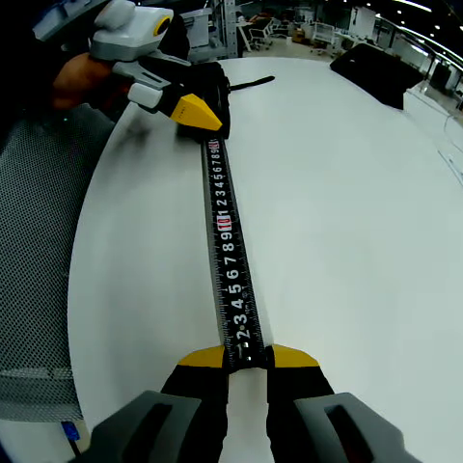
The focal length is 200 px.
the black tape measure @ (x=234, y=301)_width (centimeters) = 2.3
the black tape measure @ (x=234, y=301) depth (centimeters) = 11.5
